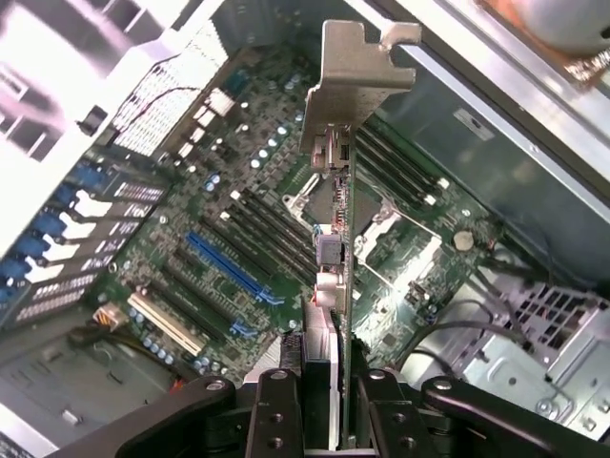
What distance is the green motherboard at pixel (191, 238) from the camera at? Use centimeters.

36.3 cm

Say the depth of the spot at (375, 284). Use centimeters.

37.1 cm

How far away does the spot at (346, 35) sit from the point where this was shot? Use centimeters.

9.5 cm

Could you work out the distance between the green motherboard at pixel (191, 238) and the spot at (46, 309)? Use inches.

5.2 in

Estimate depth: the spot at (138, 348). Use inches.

14.6 in

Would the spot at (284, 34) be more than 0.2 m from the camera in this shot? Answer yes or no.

yes

